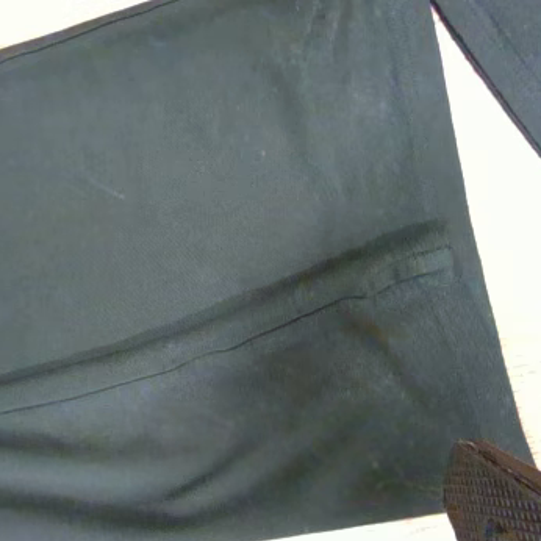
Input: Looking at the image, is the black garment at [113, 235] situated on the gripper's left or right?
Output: Left.
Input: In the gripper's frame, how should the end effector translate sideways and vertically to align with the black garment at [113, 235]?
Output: 56 mm left, 27 mm down.
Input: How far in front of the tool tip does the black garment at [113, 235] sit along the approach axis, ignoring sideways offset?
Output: About 203 mm.
